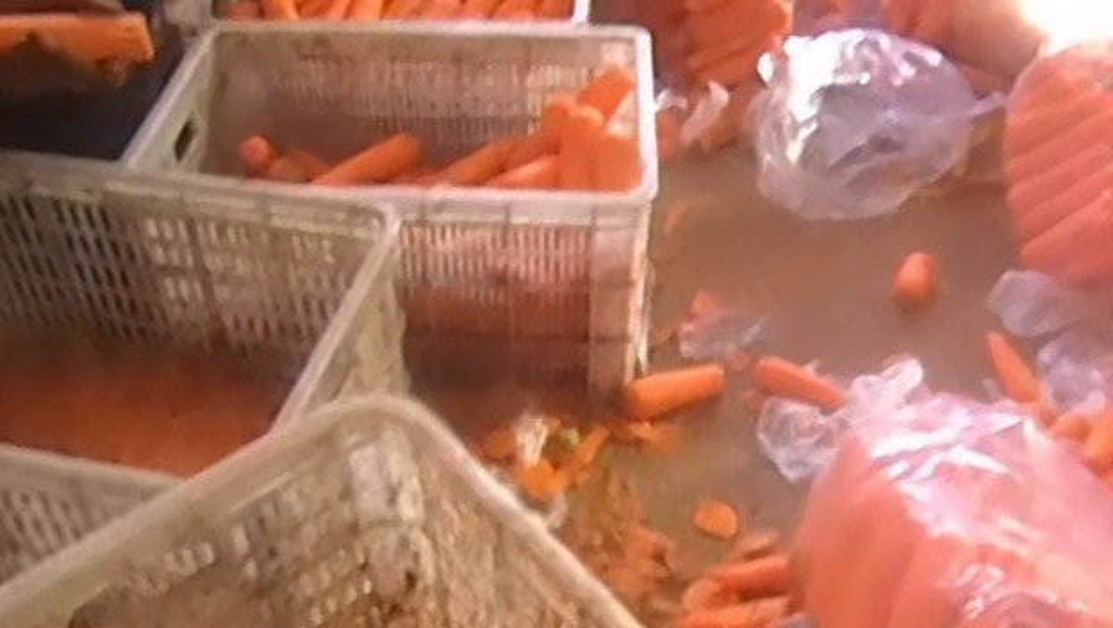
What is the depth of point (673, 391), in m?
1.123
